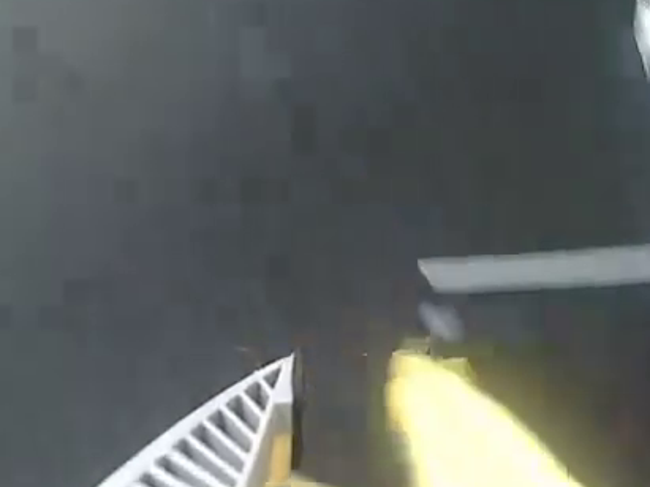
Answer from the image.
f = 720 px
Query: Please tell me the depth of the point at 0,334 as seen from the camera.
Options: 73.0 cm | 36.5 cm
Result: 36.5 cm
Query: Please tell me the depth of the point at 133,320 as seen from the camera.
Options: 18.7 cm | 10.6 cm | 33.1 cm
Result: 33.1 cm
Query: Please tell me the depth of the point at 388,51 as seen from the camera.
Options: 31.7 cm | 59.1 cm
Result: 31.7 cm
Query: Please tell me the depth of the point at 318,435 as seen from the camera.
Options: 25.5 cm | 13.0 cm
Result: 25.5 cm
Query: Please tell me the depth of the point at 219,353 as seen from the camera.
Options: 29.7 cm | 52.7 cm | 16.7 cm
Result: 29.7 cm
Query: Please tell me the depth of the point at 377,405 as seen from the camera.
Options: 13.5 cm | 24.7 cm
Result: 24.7 cm
